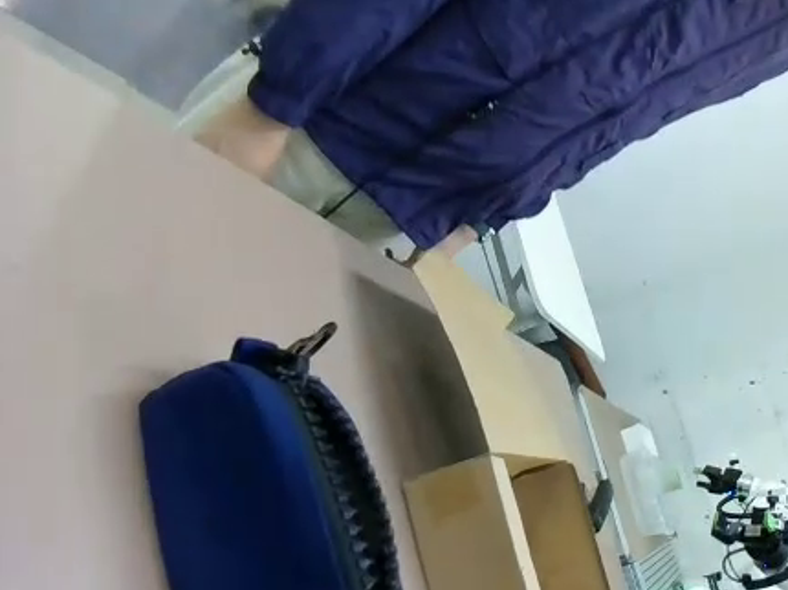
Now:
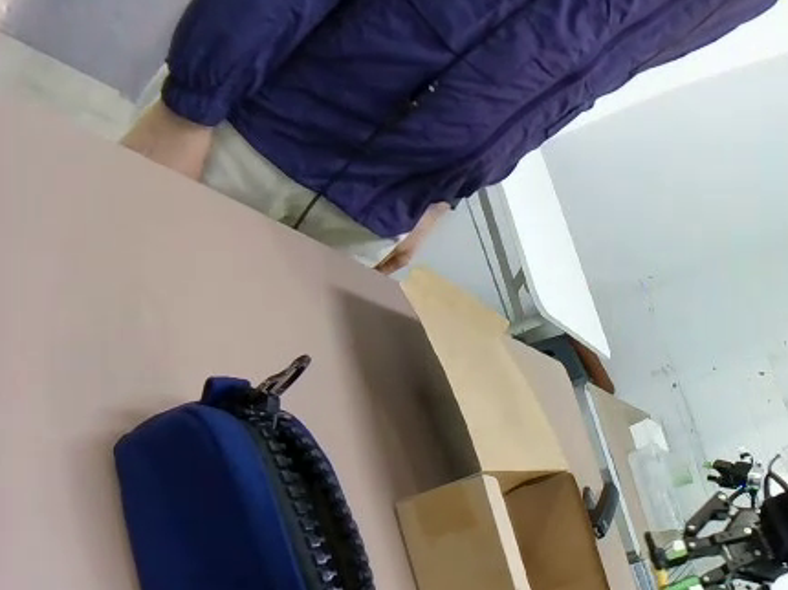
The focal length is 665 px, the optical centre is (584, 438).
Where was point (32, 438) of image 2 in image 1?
[60, 389]
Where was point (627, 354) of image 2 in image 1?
[620, 359]
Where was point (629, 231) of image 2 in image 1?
[624, 238]
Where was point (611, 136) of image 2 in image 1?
hidden
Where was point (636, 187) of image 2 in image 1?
[633, 194]
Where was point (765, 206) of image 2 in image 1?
[759, 217]
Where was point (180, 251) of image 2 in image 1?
[206, 223]
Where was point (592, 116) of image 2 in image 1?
hidden
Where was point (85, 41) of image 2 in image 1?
[95, 28]
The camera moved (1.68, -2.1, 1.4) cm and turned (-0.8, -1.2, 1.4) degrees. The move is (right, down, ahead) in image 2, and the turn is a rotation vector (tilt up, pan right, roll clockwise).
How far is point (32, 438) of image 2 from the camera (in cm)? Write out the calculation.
In image 1: (60, 389)
Lens distortion: too large to triangulate
Depth by eye: about 23.8 cm
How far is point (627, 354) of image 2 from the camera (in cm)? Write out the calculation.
In image 1: (620, 359)
Lens distortion: small
Without the rotation = (620, 359) rotated by (0.8, 1.2, -1.4) degrees = (632, 348)
Parallax in y = 348 - 354 = -6 px, too small to triangulate
Depth by eye: about 369.7 cm
